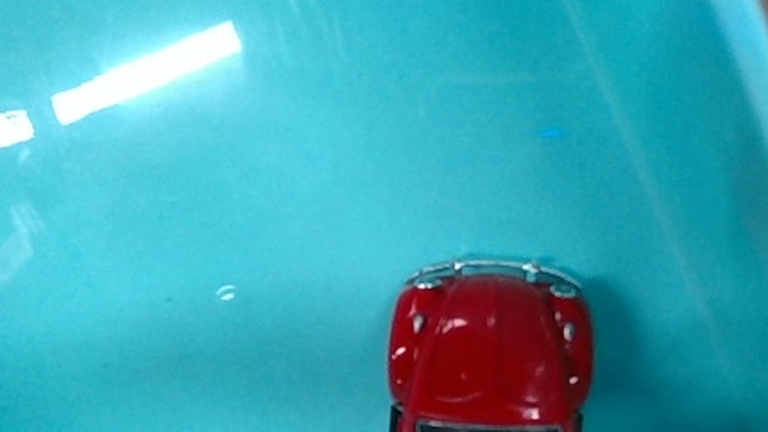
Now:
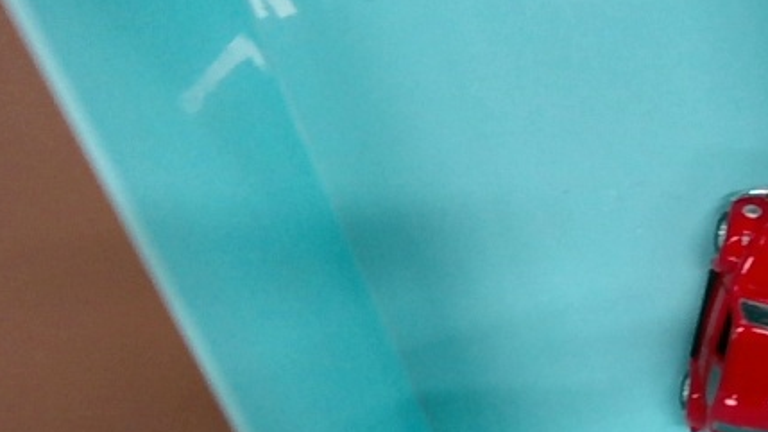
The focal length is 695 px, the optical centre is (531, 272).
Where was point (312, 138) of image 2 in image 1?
out of view
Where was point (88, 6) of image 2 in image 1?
out of view
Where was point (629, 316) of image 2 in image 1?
out of view
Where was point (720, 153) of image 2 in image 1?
[388, 196]
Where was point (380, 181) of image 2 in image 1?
out of view
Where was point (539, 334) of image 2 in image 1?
out of view
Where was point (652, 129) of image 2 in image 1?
[282, 170]
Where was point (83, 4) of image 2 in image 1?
out of view
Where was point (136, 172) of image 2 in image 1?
out of view
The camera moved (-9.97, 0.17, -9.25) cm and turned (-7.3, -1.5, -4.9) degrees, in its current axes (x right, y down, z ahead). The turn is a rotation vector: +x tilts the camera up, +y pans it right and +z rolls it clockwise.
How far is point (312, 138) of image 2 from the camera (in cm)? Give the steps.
Match in image 1: out of view, so can't triangulate
Depth ≈ 27.7 cm
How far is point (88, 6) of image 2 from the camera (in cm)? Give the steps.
Match in image 1: out of view, so can't triangulate
Depth ≈ 19.2 cm
